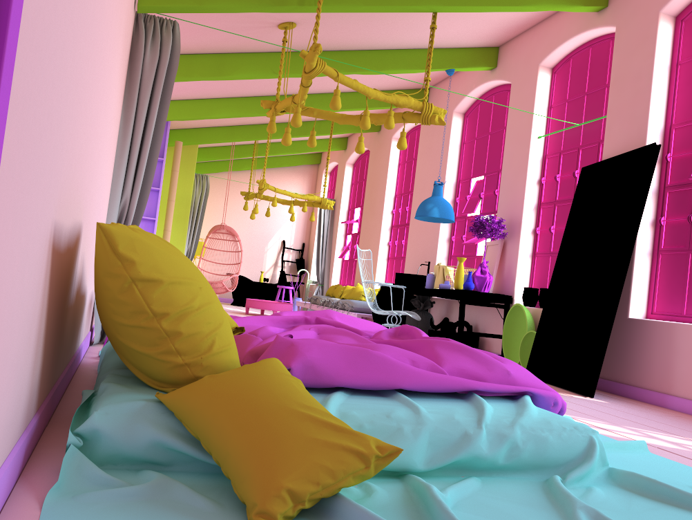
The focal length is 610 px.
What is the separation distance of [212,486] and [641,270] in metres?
4.87

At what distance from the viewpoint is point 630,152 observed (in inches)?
218

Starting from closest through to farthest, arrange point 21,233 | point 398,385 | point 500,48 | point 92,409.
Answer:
point 21,233 → point 92,409 → point 398,385 → point 500,48

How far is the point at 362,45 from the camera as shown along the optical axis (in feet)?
24.3

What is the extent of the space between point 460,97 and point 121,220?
5.78 meters

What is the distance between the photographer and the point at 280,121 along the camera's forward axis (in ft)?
36.9

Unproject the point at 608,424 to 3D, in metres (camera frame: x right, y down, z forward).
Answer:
(1.65, 1.03, 3.84)

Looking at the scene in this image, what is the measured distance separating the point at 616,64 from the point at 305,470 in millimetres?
5811

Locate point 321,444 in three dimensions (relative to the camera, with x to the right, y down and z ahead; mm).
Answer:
(-69, 518, 1712)

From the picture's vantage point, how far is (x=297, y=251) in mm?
15831

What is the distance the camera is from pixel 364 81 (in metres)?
9.18

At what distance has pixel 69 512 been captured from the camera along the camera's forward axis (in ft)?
5.03

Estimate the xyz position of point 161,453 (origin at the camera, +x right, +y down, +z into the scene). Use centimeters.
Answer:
(-58, 61, 191)

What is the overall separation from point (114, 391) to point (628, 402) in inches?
174

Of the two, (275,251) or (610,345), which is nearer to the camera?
(610,345)

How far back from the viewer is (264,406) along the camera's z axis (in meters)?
1.81

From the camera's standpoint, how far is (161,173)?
9734 millimetres

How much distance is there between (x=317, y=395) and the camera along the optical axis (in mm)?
2368

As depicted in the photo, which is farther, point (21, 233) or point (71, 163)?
point (71, 163)

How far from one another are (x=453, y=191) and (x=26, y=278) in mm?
8196

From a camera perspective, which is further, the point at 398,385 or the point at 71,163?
the point at 398,385

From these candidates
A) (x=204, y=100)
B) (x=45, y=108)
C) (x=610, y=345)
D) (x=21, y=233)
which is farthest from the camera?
(x=204, y=100)

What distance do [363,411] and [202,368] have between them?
1.98 ft
